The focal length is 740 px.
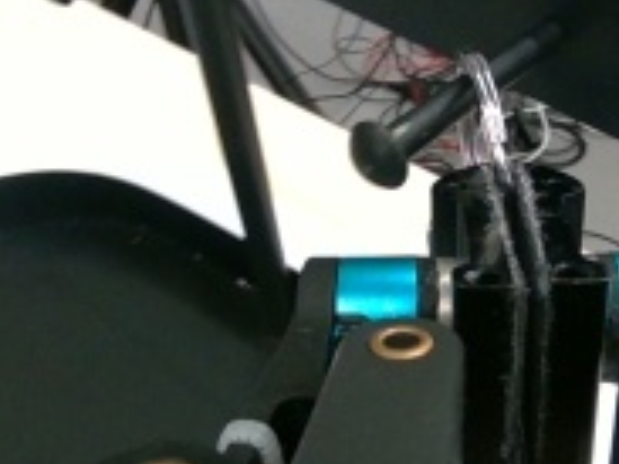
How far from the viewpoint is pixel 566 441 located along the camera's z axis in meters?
0.09

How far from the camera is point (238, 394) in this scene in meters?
0.27

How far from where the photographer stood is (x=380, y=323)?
0.08 metres

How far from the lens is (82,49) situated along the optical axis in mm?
456

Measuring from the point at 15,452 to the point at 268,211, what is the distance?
0.398 feet

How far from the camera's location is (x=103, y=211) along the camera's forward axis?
33.9cm

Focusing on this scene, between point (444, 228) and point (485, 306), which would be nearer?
point (485, 306)

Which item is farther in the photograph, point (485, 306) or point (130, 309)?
point (130, 309)

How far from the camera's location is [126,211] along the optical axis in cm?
33.2

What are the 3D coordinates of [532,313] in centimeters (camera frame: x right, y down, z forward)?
(2.7, 1.0, 8.7)

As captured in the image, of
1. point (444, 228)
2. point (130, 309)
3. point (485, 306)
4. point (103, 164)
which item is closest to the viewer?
point (485, 306)

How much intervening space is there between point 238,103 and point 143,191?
0.12 metres

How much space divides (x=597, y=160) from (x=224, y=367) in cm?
121.6

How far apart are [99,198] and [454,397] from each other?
289 millimetres

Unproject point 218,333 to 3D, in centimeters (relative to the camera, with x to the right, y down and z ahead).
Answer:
(-3.4, 3.9, 29.3)

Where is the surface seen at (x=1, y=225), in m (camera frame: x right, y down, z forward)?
(-0.128, -0.002, 0.341)

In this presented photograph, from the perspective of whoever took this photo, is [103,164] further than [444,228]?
Yes

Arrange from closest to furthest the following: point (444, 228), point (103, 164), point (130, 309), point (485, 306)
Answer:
point (485, 306) → point (444, 228) → point (130, 309) → point (103, 164)

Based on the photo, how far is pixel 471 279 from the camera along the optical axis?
0.09 meters

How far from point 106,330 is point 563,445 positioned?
0.24 m

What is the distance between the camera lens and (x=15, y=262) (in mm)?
332

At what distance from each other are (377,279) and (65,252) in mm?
262

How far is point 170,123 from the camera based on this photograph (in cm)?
39.6
